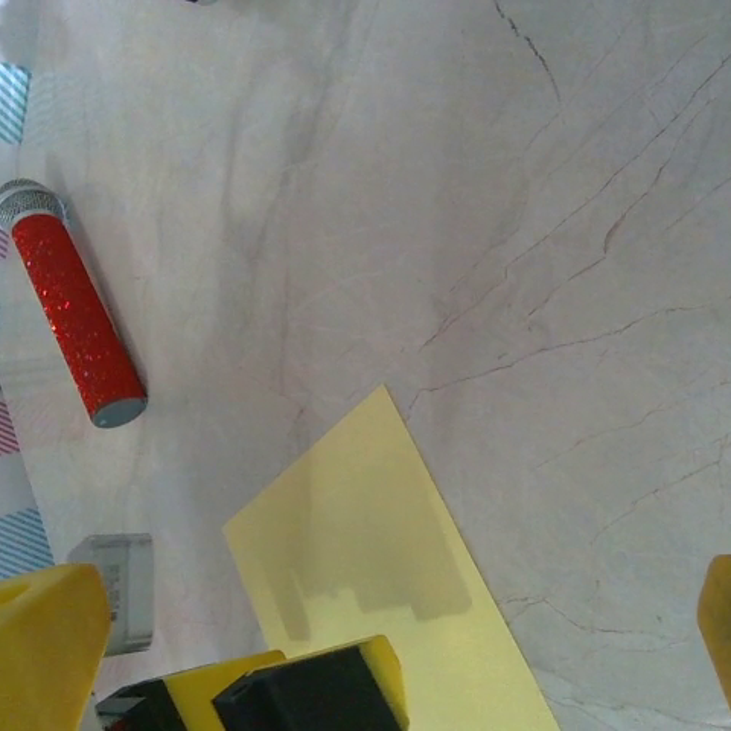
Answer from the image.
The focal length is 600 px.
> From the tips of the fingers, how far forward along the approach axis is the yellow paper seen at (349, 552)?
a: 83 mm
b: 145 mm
b
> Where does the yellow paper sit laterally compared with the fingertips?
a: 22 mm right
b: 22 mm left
b
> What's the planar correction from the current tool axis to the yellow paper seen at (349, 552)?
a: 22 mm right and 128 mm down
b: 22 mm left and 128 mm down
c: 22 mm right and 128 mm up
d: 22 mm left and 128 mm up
b
